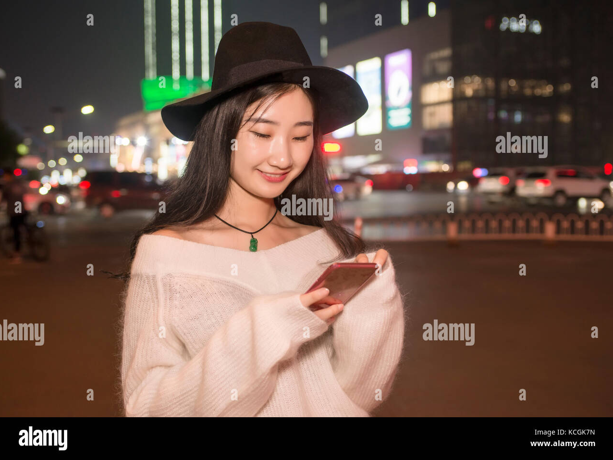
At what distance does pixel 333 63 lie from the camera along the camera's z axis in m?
66.4

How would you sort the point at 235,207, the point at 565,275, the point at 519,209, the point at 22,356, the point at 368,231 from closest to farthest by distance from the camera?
the point at 235,207 < the point at 22,356 < the point at 565,275 < the point at 368,231 < the point at 519,209

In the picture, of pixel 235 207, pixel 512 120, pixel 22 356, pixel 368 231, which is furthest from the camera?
pixel 512 120

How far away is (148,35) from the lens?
70.3 meters

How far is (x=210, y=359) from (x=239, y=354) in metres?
0.08

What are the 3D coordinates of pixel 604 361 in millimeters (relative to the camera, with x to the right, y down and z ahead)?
(2637, 1160, 5416)

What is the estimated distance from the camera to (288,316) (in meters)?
1.50

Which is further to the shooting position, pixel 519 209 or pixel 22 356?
pixel 519 209

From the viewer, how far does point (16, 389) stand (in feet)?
15.6

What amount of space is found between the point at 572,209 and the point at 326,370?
23126 mm

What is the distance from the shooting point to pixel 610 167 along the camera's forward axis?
40672 millimetres

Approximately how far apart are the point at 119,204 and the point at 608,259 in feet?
54.8

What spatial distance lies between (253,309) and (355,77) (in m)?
59.6

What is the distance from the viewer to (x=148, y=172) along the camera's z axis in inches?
889

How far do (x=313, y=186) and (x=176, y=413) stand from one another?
1068 millimetres

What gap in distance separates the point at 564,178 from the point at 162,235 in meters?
25.3

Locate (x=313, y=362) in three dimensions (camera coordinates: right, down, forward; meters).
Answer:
(0.02, 0.40, 1.85)

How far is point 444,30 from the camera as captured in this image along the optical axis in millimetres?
52678

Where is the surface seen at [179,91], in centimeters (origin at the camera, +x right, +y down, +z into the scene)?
(-1284, -1403, 6189)

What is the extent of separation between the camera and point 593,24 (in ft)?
179

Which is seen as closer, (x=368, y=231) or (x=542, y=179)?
(x=368, y=231)

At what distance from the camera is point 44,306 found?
25.2 feet

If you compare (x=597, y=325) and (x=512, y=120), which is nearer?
(x=597, y=325)
